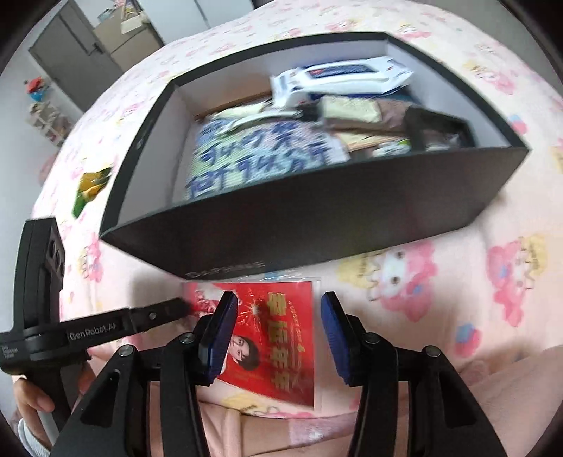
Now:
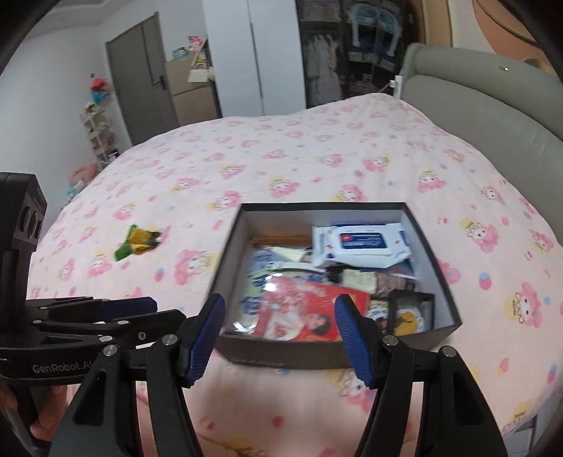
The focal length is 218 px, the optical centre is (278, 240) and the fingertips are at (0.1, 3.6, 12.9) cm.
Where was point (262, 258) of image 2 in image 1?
[211, 129]
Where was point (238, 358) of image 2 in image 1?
[194, 272]
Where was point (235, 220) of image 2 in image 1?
[164, 95]
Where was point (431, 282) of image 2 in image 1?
[459, 106]
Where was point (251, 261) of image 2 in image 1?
[197, 137]
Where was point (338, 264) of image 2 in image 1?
[312, 98]
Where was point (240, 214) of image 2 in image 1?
[171, 89]
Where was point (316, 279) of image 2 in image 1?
[286, 126]
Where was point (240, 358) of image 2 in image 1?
[196, 271]
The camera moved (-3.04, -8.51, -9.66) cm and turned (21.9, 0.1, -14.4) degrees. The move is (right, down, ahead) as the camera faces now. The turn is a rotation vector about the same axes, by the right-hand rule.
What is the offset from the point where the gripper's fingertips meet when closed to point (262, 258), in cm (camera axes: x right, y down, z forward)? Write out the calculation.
Same point in image 1: (211, 129)
Lens distortion: too large to triangulate
Depth by eye ≈ 36.0 cm
Right of the camera = (x − centre x) × depth / focal length = (262 − 278) × 36.0 / 218 = -2.6 cm
Down from the camera = (y − centre y) × depth / focal length = (258 − 240) × 36.0 / 218 = 3.0 cm
Offset = (right, down, depth) − fingertips = (-2.6, 3.0, 36.0) − (0.1, 3.6, 12.9) = (-2.7, -0.6, 23.1) cm
Is that point where the fingertips would close? no
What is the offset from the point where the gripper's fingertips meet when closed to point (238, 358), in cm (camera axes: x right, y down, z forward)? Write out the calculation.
Same point in image 1: (194, 272)
Lens distortion: noticeable, but triangulation still works here
With the camera's turn undone = (194, 272) rotated by (-21.9, -0.1, 14.4) degrees = (166, 339)
Parallax in x = 166 − 238 = -72 px
Pixels from centre = 166 − 278 = -112 px
Depth = (focal length × move right − pixels from centre × move ahead) / parallax = (218 × (-3.04) − (-112) × (-9.66)) / (-72) = (-662.72 − 1081.92) / (-72) = -1744.64 / (-72) = 24.2 cm
Right of the camera ≈ -5.1 cm
Down from the camera ≈ 14.8 cm
Offset = (right, down, depth) − fingertips = (-5.1, 14.8, 24.2) − (0.1, 3.6, 12.9) = (-5.2, 11.2, 11.3) cm
Is that point where the fingertips would close? no
